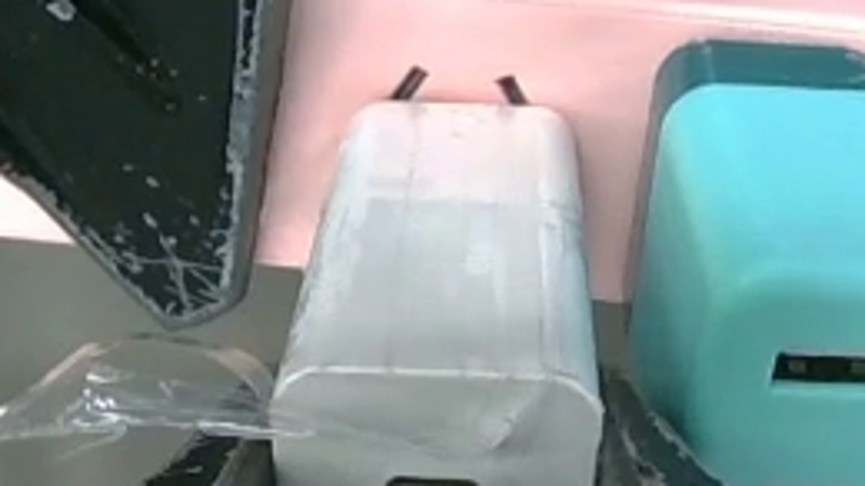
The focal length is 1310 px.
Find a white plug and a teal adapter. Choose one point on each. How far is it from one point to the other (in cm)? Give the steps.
White plug: pixel (440, 417), depth ≈ 10.9 cm
Teal adapter: pixel (810, 317), depth ≈ 11.9 cm
Gap in the image plane ≈ 3.4 cm
Depth gap = 11.9 - 10.9 = 1.0 cm
Straight-line distance = √(gap in the image plane² + depth gap²) = √(3.4² + 1.0²) = 3.5 cm
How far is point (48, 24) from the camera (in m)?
0.143
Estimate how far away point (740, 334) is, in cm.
12.0
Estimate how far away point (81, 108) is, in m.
0.150
